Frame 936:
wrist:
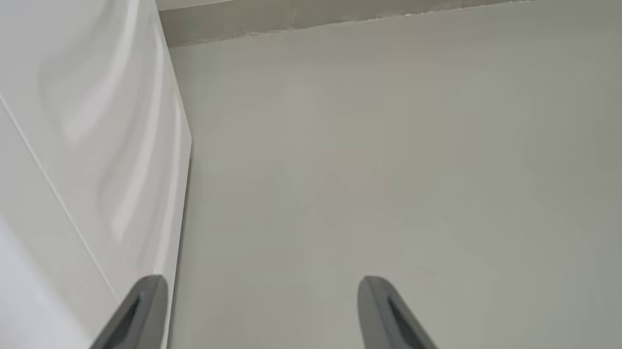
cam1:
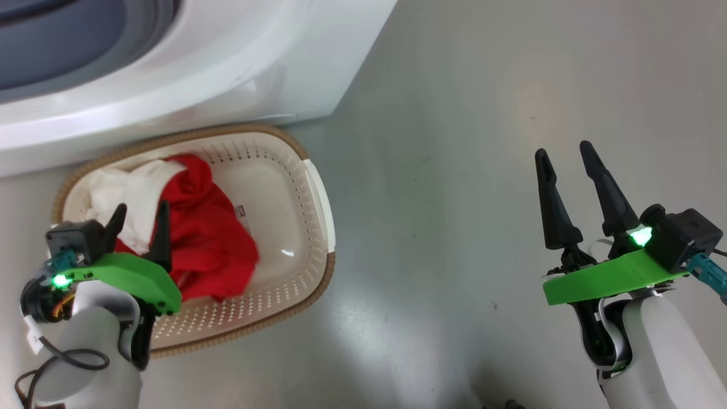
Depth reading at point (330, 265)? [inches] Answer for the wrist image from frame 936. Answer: 20.1in
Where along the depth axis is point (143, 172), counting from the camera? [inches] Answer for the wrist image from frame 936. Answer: 16.8in
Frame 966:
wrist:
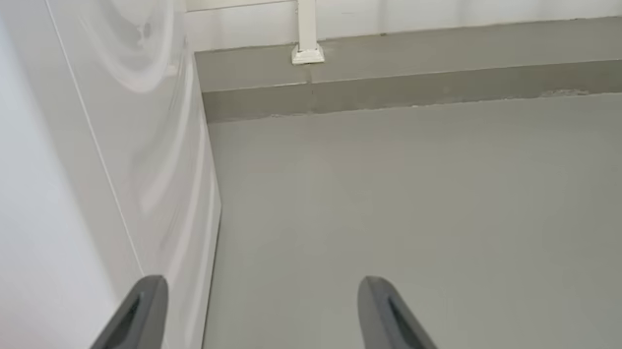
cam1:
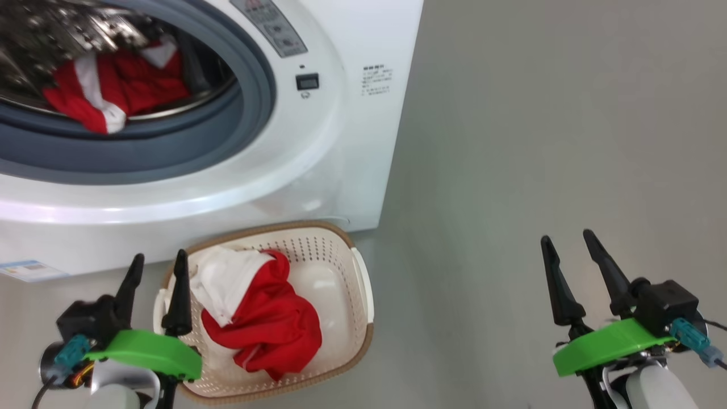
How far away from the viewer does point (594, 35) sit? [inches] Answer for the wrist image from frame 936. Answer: 30.8in
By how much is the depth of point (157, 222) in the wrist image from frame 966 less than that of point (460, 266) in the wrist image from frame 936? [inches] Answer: 3.5in
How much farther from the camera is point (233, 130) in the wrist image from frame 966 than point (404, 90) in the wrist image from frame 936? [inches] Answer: 9.9in
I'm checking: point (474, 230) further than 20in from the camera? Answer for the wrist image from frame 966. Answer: yes
